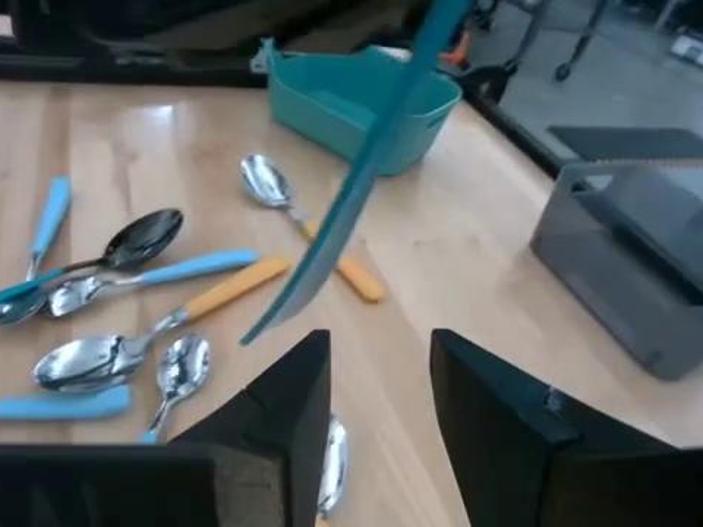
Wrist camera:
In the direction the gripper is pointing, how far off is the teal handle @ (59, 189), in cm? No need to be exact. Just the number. 28
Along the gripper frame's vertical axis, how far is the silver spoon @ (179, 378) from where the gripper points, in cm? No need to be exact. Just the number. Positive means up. -11
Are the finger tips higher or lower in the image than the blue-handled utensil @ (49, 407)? higher
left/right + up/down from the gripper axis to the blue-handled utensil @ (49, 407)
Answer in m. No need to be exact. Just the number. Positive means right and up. [-0.17, -0.11]
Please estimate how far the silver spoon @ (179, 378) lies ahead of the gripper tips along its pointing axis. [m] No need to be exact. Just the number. 0.15
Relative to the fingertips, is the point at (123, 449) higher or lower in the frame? lower
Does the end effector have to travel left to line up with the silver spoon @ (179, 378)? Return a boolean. true
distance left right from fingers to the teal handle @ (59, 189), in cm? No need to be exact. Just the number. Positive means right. -24
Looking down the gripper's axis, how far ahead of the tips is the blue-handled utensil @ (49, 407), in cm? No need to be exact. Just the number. 12
